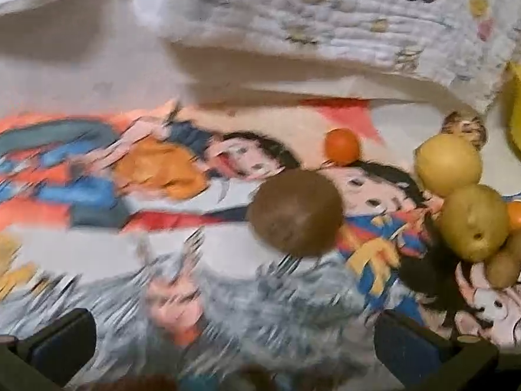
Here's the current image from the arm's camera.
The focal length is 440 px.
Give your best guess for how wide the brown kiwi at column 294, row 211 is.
approximately 5.5 centimetres
